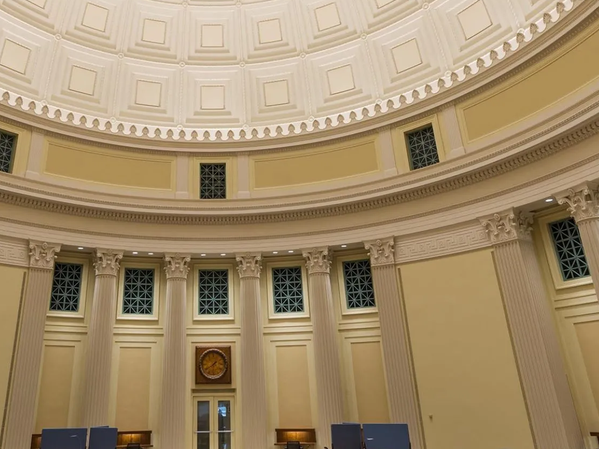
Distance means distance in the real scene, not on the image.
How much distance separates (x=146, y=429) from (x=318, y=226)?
8864 millimetres

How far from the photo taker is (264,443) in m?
19.0

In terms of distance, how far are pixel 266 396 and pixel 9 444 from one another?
311 inches

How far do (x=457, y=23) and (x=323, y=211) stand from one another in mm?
7916

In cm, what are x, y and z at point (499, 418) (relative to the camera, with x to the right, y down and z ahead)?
(505, 495, 1686)

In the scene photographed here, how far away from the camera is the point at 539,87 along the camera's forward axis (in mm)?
17353

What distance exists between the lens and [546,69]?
17222 millimetres

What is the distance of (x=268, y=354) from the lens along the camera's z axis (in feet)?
68.1

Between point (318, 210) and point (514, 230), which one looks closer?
point (514, 230)

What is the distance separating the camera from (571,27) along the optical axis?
1637cm

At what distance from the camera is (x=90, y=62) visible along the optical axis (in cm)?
2078

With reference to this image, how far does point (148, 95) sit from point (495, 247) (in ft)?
44.4

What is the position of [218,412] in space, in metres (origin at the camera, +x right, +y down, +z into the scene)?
(-2.93, 6.27, 20.42)

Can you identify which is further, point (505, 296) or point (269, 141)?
point (269, 141)

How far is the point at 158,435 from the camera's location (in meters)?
19.3

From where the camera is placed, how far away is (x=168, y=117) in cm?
2213

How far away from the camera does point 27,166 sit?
59.9ft

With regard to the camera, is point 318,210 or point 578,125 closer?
point 578,125

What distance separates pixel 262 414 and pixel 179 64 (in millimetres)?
13259

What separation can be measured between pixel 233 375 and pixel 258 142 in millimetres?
8312

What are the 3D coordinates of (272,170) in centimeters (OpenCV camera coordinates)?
(-113, -209, 2151)
